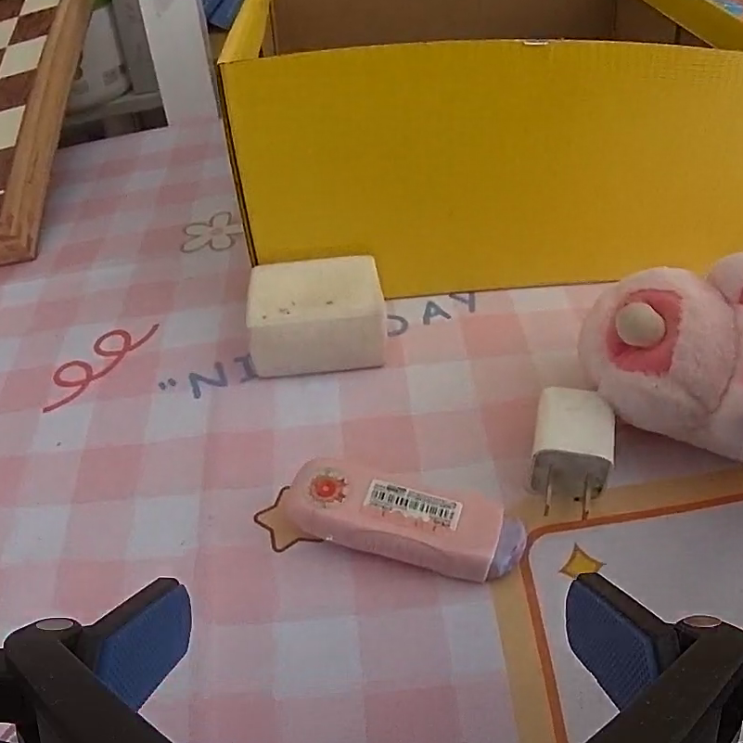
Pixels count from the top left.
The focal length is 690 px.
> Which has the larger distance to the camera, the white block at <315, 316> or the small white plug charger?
white block
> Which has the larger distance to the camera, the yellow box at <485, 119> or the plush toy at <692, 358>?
yellow box
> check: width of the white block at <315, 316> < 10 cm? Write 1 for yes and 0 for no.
1
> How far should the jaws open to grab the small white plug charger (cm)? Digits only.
2.6
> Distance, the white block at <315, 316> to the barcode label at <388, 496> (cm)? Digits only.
8.2
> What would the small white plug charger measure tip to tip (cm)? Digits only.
3.7
